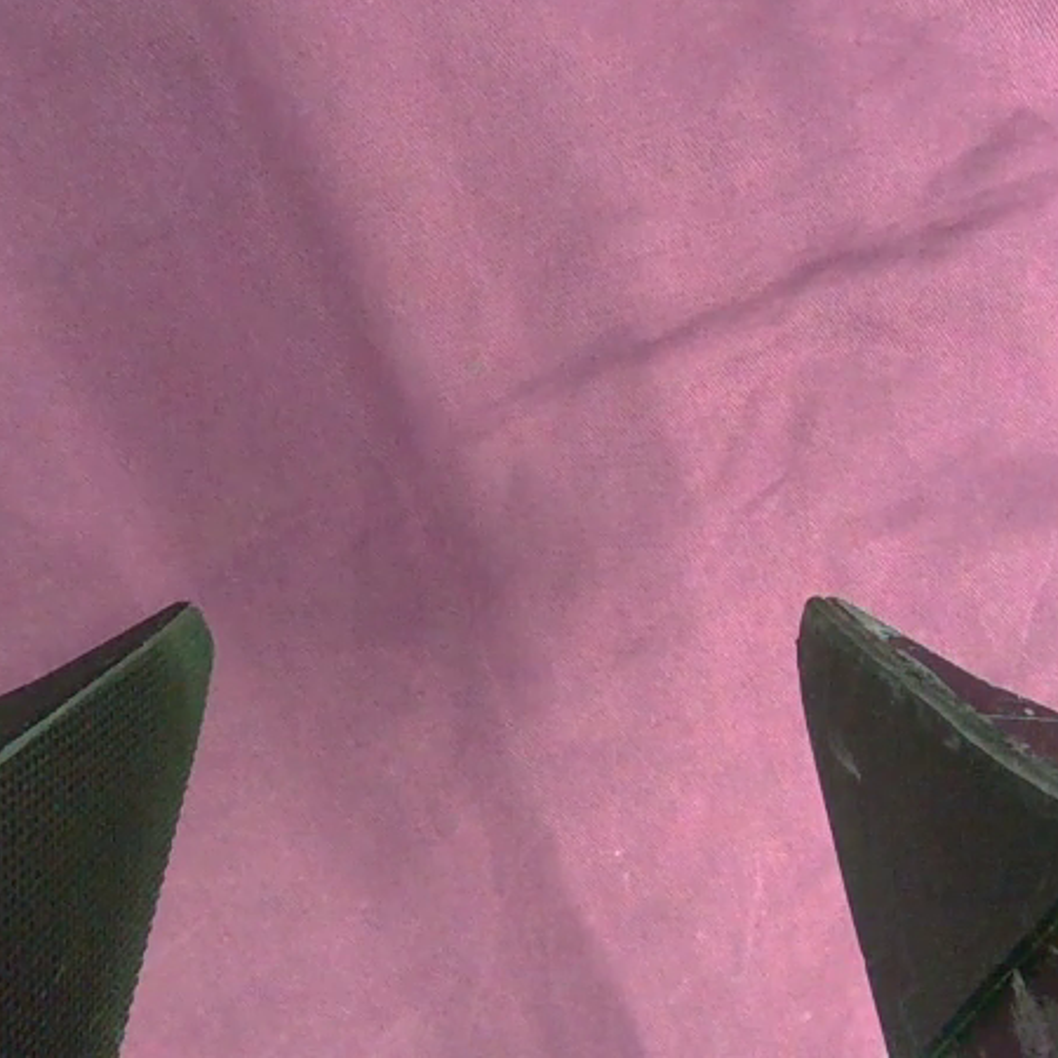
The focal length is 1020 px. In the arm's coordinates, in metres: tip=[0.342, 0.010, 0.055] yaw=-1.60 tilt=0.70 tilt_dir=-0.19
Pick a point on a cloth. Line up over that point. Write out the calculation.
Cloth: at (490, 304)
Where the gripper would land: (464, 554)
Error right in the picture ≈ 0.005 m
Error up in the picture ≈ 0.045 m
Picture right, in the arm's axes = (cos(yaw), sin(yaw)) = (cos(-1.60), sin(-1.60)) = (-0.029, -1.000)
Picture up, in the arm's axes = (-sin(yaw), cos(yaw)) = (1.000, -0.029)
Move = error right · picture right + error up · picture up = 0.005 · (-0.029, -1.000) + 0.045 · (1.000, -0.029) = (0.045, -0.006) m
Goal = tip + move = (0.342, 0.010) + (0.045, -0.006) = (0.387, 0.004) m
Length of the move = √(0.045² + (-0.006)²) = 0.045 m
Lined up before the move (within 0.02 m)? 0.045 ≥ 0.02, so no
